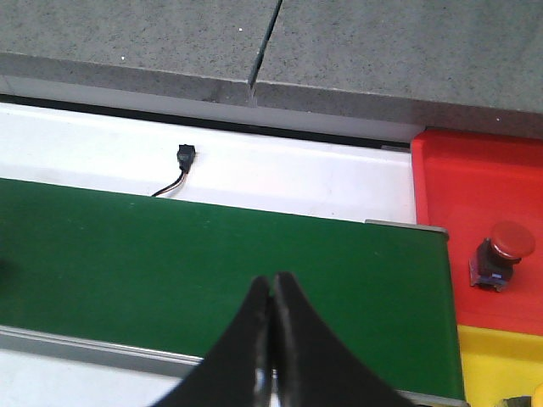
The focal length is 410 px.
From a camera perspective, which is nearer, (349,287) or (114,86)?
(349,287)

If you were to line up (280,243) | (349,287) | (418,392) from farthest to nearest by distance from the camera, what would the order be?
(280,243)
(349,287)
(418,392)

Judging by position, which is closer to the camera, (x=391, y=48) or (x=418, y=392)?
(x=418, y=392)

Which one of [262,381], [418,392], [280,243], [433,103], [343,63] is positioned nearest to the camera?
[262,381]

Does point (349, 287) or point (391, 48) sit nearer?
point (349, 287)

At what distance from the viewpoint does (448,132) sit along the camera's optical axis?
51.4cm

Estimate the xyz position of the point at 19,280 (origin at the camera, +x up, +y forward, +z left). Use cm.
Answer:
(-7.7, 37.6, 22.8)

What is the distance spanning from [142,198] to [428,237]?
0.937 feet

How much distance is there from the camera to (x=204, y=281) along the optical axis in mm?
375

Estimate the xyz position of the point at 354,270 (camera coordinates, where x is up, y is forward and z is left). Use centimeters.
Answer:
(-6.9, 37.6, -7.2)

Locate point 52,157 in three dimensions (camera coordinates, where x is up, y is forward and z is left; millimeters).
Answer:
(50, 566, 301)

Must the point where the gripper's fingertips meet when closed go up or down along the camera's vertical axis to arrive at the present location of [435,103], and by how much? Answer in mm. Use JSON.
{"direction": "up", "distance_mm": 136}

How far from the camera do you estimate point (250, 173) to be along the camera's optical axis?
0.540 meters

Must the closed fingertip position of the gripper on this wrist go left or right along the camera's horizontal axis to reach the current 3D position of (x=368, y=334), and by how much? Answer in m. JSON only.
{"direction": "right", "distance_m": 0.076}

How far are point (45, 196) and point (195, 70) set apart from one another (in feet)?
0.749

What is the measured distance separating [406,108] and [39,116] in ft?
1.700

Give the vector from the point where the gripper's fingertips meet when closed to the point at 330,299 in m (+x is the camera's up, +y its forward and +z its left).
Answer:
(-0.059, 0.243, -0.047)

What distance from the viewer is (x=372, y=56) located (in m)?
0.533

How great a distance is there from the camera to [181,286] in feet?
1.218

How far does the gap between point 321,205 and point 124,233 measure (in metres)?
0.228

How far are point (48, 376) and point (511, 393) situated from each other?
0.421 metres

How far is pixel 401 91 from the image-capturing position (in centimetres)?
48.6

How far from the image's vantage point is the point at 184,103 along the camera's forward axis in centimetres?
57.8

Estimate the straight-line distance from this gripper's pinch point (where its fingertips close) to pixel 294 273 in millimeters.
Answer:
262

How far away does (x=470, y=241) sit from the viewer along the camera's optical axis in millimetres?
465

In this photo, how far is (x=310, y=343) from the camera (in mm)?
78
